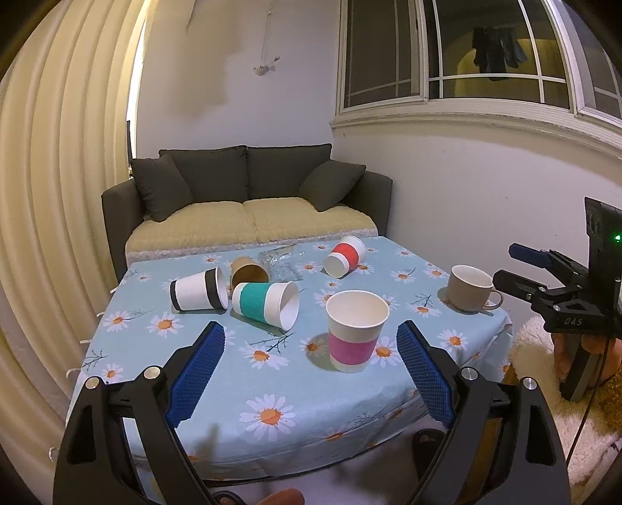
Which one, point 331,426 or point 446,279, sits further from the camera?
point 446,279

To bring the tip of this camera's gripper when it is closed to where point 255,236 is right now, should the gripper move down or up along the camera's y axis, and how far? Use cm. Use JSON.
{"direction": "up", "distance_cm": 12.9}

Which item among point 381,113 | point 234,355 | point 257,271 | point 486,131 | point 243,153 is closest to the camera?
point 234,355

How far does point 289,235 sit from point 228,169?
0.65 m

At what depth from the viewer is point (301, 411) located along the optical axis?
0.756 ft

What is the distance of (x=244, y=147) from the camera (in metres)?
1.30

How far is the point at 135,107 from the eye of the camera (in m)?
1.03

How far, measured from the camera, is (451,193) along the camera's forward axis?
0.80 meters

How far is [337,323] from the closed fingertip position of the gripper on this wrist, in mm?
125

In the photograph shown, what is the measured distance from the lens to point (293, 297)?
386 mm

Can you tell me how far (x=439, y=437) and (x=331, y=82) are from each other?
6.689ft

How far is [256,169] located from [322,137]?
569 mm

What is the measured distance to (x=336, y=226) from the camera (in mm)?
1051

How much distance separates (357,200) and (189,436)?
123.0 centimetres

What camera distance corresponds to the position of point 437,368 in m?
0.08

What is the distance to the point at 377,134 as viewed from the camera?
115.7cm

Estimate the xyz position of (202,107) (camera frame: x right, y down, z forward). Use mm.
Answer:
(-713, -989, 1198)

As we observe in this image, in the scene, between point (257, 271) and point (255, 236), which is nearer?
point (257, 271)

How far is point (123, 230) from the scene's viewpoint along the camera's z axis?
29.01 inches

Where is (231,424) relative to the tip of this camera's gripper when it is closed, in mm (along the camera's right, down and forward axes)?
(-88, 143, 73)

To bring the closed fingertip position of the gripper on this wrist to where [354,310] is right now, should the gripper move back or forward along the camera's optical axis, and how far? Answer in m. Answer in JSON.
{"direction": "forward", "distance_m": 0.154}

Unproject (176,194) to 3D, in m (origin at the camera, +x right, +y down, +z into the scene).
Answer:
(-0.681, -0.328, 1.028)

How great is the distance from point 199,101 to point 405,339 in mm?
1695

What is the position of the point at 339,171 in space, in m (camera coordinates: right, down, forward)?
(0.139, -0.470, 1.204)

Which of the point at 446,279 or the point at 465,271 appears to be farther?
the point at 446,279

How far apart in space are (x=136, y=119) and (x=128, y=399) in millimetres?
1775

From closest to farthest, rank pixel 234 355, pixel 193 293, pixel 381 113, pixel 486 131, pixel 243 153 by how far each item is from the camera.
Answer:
pixel 234 355 < pixel 193 293 < pixel 486 131 < pixel 381 113 < pixel 243 153
